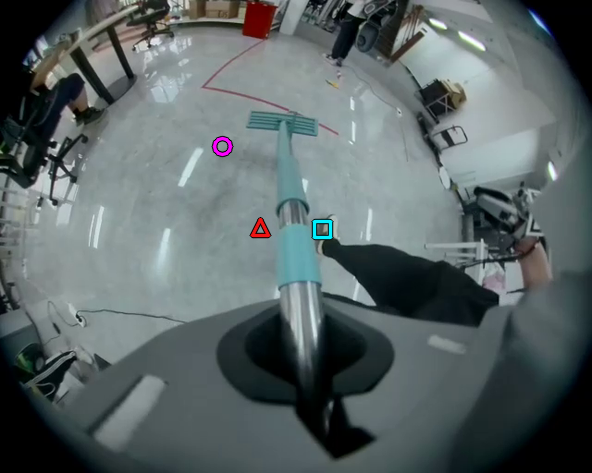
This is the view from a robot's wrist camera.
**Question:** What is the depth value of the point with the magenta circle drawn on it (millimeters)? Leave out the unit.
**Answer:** 693

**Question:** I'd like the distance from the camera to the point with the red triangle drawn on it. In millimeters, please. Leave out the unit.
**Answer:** 756

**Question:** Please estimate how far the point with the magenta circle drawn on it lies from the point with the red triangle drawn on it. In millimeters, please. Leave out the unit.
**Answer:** 547

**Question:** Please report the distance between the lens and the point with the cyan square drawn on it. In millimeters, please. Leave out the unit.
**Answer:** 882

